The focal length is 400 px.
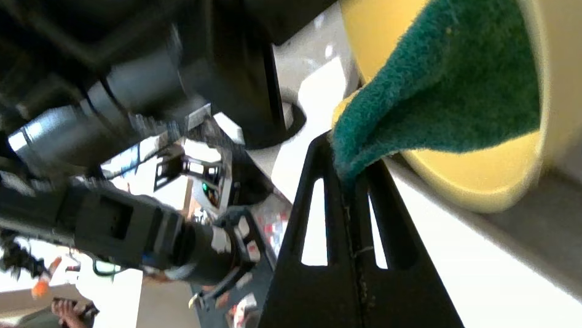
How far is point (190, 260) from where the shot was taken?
0.52m

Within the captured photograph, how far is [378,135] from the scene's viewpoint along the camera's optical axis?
102 millimetres

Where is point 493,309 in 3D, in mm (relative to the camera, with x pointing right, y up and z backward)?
(129, -93, -247)

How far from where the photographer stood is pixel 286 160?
0.47 m

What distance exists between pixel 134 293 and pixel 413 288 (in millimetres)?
1561

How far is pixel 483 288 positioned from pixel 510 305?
1.9cm

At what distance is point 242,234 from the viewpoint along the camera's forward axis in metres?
0.58

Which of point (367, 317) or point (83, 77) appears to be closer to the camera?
point (367, 317)

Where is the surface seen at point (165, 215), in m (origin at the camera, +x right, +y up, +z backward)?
(-0.152, -0.062, -0.488)

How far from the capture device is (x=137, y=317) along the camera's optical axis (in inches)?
57.60

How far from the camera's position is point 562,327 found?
0.21 metres

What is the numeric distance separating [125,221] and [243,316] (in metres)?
0.21

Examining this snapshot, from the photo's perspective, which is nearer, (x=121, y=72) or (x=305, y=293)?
(x=305, y=293)

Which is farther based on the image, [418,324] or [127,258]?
[127,258]

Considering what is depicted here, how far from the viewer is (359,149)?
0.10m

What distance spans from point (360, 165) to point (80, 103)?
14.8 cm

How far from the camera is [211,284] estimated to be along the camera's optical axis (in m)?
0.56
